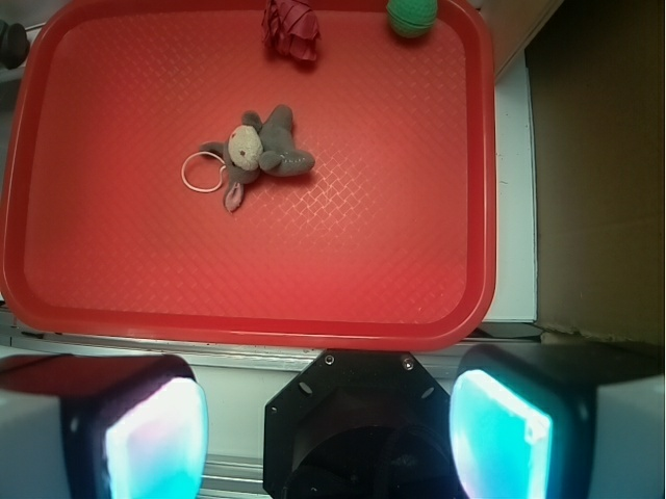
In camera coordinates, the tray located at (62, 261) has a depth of 11 inches.
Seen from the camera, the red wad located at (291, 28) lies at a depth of 11 inches.
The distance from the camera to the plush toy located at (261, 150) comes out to 11 inches.
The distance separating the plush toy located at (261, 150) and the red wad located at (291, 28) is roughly 4 inches.
